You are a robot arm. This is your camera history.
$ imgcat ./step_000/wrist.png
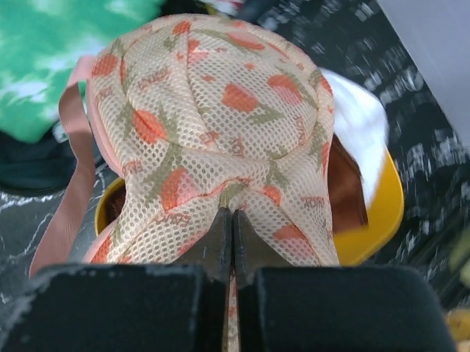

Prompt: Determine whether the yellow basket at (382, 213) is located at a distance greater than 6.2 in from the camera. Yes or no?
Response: yes

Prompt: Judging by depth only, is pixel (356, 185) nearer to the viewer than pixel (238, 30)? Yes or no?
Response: no

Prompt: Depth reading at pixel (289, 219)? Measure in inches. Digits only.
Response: 5.2

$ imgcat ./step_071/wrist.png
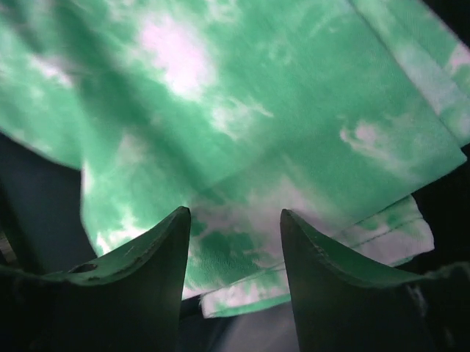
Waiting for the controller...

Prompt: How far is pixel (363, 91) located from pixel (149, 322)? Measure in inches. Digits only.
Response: 4.8

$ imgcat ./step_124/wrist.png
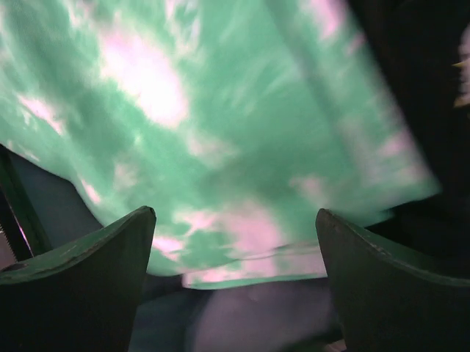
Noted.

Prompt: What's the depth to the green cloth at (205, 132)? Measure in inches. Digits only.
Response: 6.6

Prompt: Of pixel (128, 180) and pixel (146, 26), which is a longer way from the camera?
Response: pixel (128, 180)

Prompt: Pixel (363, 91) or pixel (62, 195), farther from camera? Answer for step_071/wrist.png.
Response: pixel (62, 195)

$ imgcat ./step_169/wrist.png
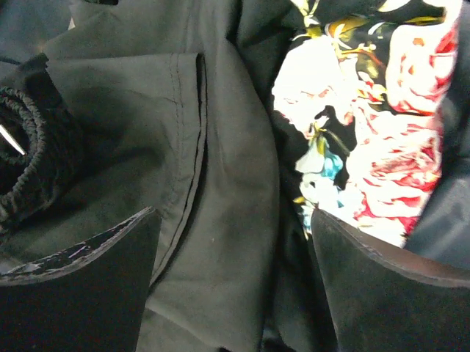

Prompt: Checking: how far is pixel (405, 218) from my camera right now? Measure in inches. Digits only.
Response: 6.2

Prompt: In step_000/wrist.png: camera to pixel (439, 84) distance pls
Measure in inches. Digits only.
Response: 17.9

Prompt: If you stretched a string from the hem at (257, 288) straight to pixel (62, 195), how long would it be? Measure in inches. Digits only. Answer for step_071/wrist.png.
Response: 6.2

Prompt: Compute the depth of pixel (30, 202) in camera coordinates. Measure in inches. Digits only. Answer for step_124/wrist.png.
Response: 8.2

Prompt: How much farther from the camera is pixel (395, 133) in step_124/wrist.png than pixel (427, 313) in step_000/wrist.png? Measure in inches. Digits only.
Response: 4.3

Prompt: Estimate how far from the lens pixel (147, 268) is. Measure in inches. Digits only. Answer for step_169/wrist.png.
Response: 5.0

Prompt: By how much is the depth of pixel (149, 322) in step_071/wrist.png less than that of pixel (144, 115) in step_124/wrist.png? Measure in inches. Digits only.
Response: 3.9

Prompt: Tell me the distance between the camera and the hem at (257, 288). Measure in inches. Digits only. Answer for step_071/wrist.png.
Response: 6.5

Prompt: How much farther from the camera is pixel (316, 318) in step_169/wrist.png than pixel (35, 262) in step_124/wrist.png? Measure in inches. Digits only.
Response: 2.8

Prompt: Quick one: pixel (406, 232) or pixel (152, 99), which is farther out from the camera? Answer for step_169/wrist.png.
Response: pixel (152, 99)

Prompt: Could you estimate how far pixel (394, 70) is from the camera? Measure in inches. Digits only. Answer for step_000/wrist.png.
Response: 18.0

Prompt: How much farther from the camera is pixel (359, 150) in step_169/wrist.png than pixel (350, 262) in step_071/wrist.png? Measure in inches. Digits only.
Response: 3.1

